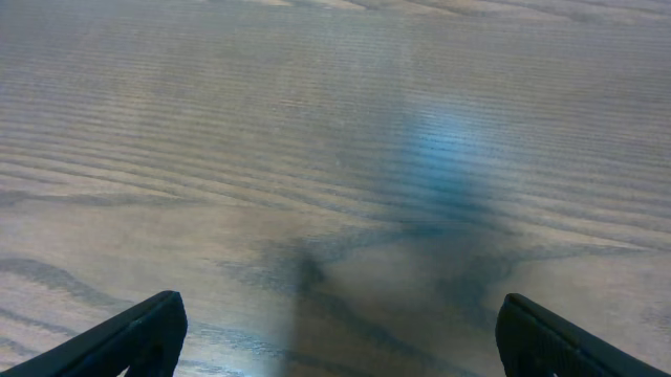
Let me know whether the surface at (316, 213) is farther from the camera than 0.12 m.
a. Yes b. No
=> a
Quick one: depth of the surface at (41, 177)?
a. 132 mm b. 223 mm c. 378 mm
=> b
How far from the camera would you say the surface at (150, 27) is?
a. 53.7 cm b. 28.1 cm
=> b
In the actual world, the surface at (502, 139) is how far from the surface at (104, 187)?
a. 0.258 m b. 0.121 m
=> a
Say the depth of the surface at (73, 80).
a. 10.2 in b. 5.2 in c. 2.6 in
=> a
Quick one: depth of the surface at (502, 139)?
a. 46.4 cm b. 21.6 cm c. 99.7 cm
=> b
